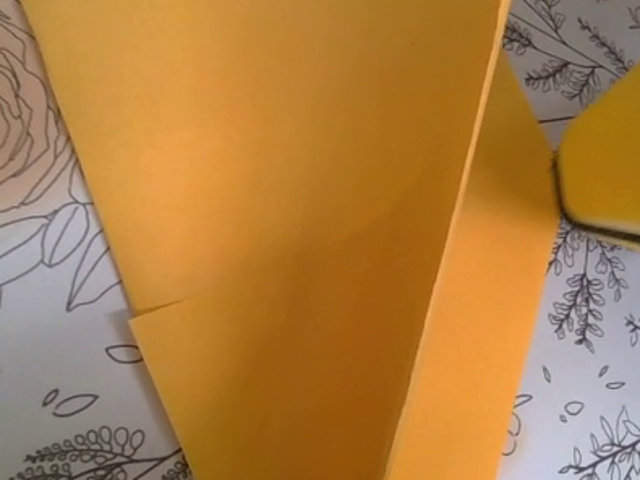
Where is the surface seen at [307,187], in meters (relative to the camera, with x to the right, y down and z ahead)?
(-0.002, -0.009, 0.117)

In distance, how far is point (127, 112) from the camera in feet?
0.359

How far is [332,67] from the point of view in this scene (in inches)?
4.98

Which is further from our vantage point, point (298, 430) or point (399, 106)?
point (399, 106)

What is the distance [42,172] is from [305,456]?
62 mm

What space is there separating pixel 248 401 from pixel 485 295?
0.054 metres

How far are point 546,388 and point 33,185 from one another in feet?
0.339

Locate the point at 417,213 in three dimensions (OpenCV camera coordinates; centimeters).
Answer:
(1.9, -0.5, 12.3)

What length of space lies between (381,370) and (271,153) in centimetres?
4.4

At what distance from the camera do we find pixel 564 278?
0.139 meters

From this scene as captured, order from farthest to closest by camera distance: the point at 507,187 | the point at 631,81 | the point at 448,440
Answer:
the point at 507,187 → the point at 448,440 → the point at 631,81

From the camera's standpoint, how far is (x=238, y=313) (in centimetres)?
10.6

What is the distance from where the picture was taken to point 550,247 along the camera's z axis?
0.137 m

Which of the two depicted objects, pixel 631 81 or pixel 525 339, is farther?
pixel 525 339

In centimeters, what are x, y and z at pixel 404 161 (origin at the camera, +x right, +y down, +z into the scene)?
(1.7, -1.5, 12.6)

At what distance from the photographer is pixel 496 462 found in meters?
0.117

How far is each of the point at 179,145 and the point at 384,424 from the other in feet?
0.197

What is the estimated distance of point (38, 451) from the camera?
0.089m

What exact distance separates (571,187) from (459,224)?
3.1 cm

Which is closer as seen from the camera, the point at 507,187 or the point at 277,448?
the point at 277,448

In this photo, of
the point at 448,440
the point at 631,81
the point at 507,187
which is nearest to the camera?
the point at 631,81

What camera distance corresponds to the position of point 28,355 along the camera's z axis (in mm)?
93

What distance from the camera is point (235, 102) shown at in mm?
117
